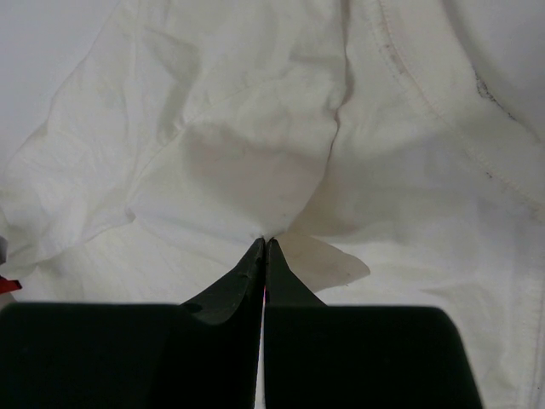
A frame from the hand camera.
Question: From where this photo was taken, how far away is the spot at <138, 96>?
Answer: 241 mm

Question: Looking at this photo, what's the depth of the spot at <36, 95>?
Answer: 318 mm

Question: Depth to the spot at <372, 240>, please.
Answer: 197 mm

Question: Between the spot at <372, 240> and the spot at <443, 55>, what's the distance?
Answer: 103 mm

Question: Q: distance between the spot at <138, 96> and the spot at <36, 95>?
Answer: 155 mm

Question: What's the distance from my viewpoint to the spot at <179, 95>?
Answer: 221 mm

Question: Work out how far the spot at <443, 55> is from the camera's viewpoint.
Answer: 140 mm

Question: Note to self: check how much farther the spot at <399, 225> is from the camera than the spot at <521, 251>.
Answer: 27 mm

